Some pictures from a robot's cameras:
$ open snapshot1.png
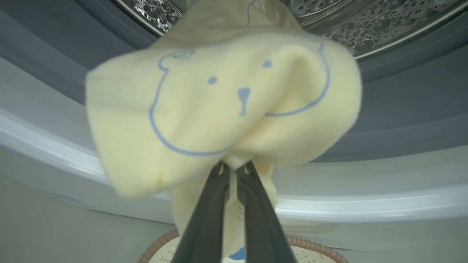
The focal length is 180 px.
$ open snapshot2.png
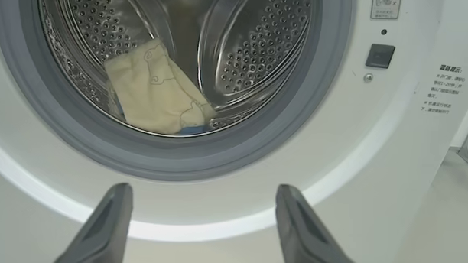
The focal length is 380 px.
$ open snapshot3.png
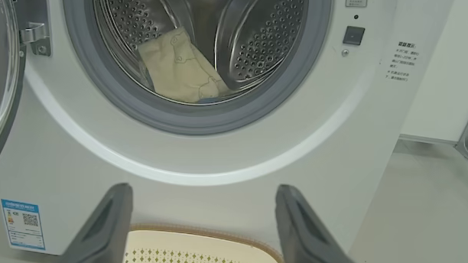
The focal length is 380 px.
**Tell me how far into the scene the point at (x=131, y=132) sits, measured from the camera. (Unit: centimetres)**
approximately 53.3 cm

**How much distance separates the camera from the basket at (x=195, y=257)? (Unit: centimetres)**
approximately 60.1 cm

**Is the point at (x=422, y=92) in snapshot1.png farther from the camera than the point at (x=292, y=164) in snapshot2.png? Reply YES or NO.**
NO

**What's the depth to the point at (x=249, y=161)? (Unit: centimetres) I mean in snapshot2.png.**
approximately 40.7 cm

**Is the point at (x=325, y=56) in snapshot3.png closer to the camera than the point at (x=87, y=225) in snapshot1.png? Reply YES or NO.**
NO

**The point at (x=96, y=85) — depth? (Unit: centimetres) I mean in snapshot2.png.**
approximately 47.0 cm

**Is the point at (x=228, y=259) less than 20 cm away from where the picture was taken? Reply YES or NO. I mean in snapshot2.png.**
NO

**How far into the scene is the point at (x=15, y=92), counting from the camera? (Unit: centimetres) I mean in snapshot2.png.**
approximately 35.8 cm

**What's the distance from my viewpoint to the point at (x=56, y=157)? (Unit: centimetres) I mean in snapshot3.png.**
approximately 53.5 cm

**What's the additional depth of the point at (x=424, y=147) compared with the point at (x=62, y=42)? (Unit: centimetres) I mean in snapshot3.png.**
approximately 90.3 cm

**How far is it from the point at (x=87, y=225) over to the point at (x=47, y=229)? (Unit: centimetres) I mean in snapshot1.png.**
approximately 8.0 cm

